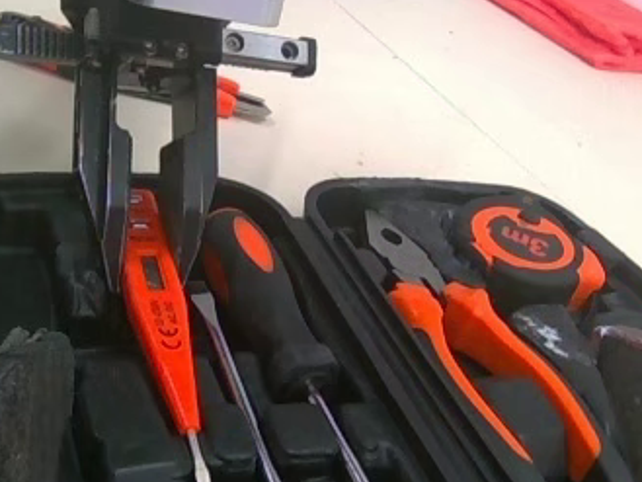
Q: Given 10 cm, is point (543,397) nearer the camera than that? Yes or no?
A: No.
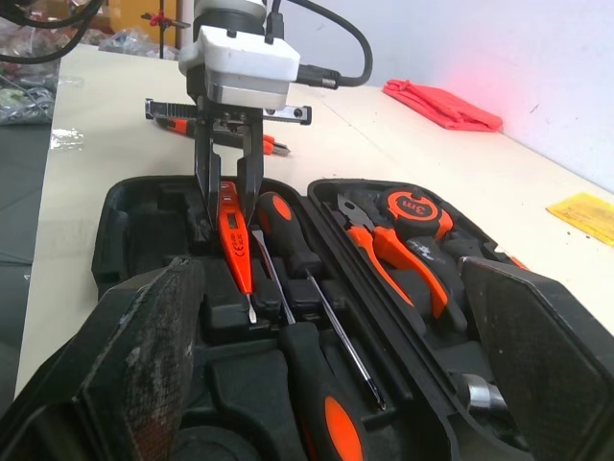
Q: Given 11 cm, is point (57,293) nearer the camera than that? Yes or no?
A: No.
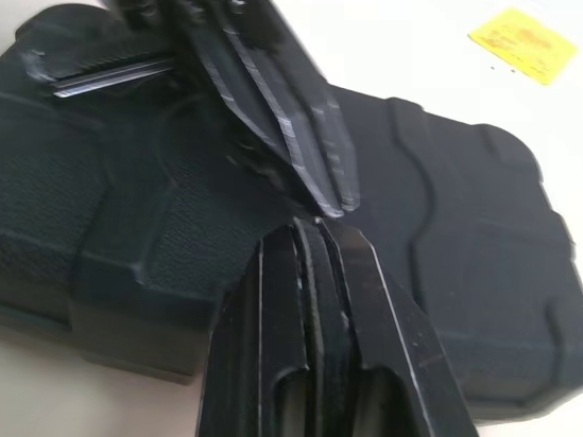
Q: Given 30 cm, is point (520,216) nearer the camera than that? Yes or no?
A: Yes.
